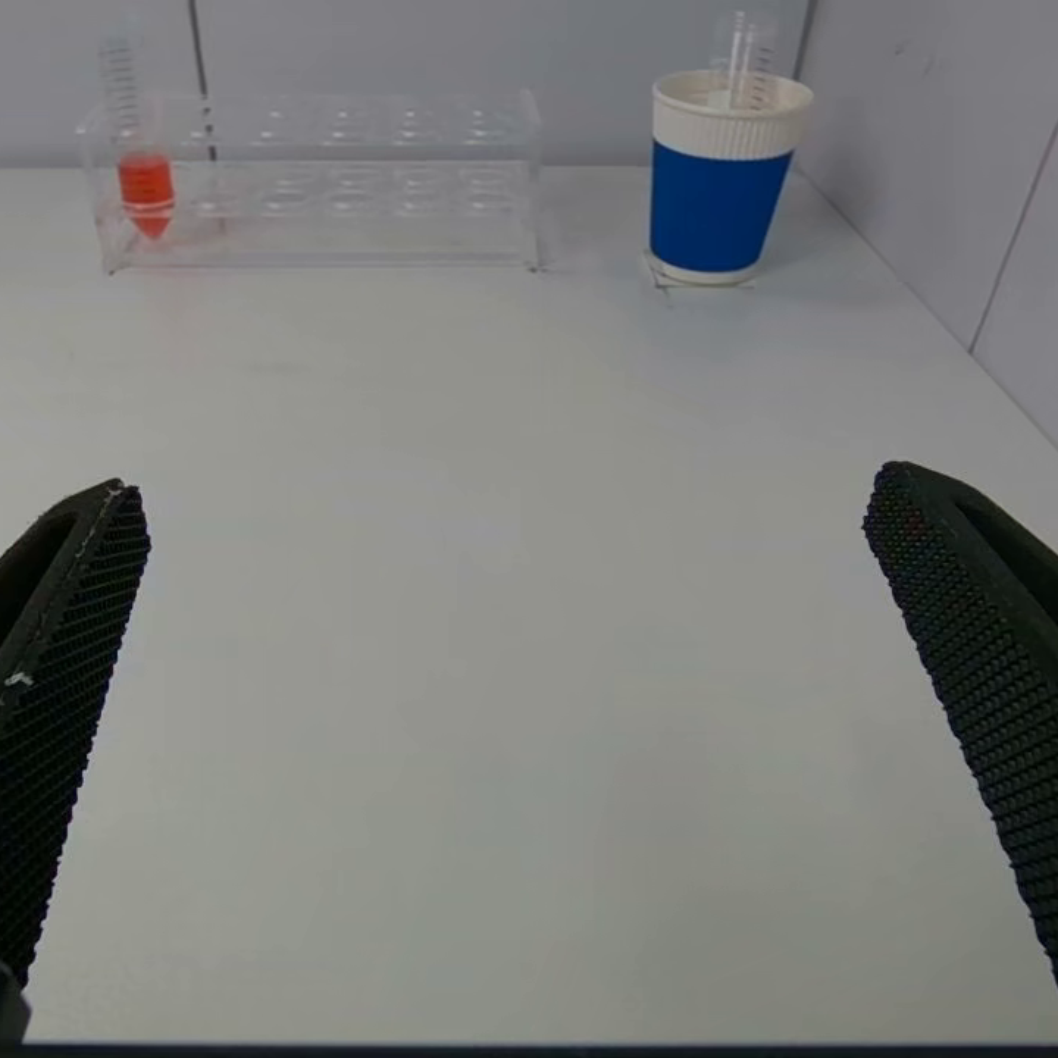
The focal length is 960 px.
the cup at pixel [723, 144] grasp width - 6.3 centimetres
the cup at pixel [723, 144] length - 8.9 centimetres
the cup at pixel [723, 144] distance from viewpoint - 44.9 centimetres
